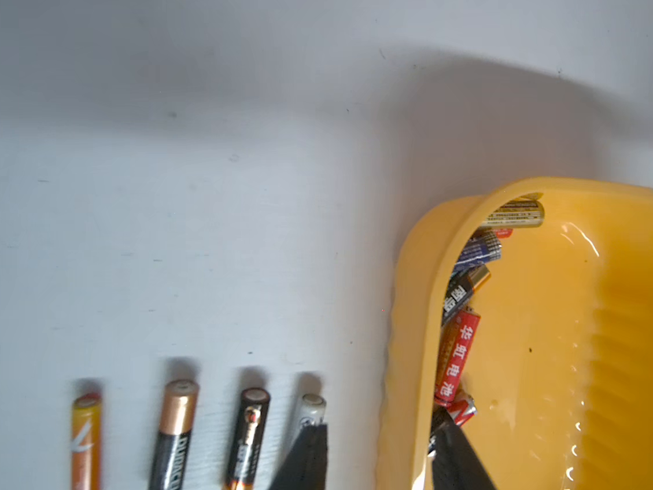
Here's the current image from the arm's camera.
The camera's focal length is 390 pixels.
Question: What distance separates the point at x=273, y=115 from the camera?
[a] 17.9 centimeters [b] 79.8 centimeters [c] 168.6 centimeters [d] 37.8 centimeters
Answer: [a]

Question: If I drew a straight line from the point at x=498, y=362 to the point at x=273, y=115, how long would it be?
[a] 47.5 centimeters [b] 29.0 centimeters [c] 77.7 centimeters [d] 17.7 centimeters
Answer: [d]

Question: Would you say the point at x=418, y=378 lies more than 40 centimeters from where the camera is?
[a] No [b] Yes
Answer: [a]

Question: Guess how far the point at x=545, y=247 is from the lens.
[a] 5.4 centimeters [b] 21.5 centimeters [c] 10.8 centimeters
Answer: [b]

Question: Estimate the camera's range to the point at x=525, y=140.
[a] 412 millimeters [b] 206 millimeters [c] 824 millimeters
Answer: [b]

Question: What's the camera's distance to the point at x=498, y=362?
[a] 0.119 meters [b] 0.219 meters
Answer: [b]

